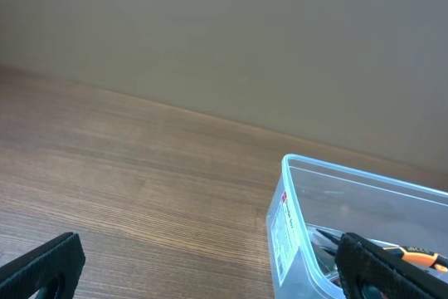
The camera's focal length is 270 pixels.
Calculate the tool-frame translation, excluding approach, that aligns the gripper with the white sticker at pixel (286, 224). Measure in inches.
2.8 inches right, then 4.2 inches down.
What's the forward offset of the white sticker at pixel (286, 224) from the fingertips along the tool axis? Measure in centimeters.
13.1 centimeters.
